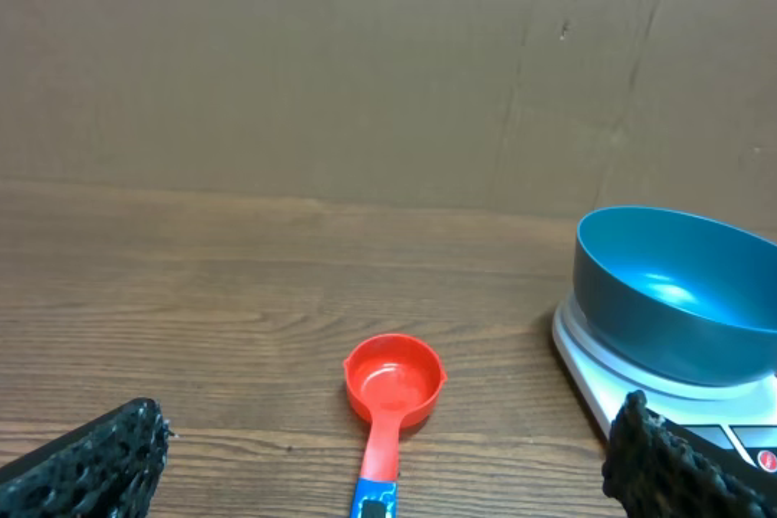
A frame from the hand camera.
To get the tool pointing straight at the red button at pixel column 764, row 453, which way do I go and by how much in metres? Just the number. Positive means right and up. (0.230, -0.161)
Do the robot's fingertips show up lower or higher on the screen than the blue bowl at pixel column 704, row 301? lower
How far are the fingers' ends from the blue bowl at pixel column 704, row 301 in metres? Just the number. 0.390
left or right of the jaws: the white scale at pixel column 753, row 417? right
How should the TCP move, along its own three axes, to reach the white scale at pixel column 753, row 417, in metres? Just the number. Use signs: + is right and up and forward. (0.239, -0.157, 0.159)
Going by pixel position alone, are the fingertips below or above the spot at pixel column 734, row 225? below
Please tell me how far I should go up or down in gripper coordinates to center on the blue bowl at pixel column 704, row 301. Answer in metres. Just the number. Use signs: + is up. -0.129
